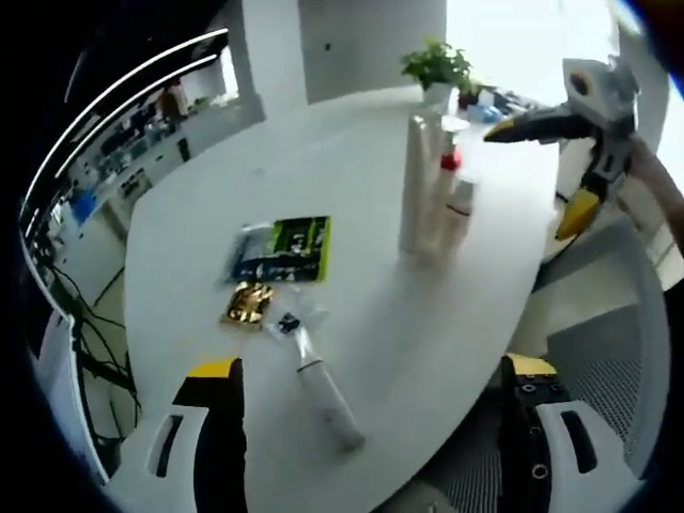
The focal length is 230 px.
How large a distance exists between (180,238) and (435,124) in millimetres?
483

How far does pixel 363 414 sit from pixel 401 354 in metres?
0.071

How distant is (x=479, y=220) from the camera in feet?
1.069

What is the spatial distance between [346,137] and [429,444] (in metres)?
0.670

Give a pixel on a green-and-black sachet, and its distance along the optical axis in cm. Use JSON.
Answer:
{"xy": [283, 249], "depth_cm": 30.5}

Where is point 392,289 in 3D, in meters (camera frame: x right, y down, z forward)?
(0.033, 0.030, 0.260)

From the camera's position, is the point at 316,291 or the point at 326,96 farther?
the point at 326,96

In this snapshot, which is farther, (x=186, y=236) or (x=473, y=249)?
(x=186, y=236)

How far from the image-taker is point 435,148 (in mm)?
171

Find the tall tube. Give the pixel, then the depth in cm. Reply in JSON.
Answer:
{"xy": [419, 182], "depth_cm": 17.8}

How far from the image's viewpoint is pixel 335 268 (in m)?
0.283

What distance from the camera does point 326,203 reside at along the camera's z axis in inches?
14.49

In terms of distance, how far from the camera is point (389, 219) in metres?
0.334

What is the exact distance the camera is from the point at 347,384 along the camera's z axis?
19.6 cm

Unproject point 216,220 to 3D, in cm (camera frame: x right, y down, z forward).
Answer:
(-28.9, -8.3, 37.0)

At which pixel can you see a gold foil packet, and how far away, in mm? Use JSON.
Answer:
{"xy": [246, 305], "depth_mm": 253}

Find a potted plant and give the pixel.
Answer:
[436, 65]

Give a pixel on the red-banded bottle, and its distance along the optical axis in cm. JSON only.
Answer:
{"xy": [450, 176], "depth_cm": 20.6}

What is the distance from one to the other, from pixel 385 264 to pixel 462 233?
0.102m

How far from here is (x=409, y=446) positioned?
0.153m

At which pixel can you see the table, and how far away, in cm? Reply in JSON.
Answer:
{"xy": [426, 352], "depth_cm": 21.1}

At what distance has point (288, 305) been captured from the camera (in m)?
0.253

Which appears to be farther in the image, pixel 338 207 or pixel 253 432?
pixel 338 207
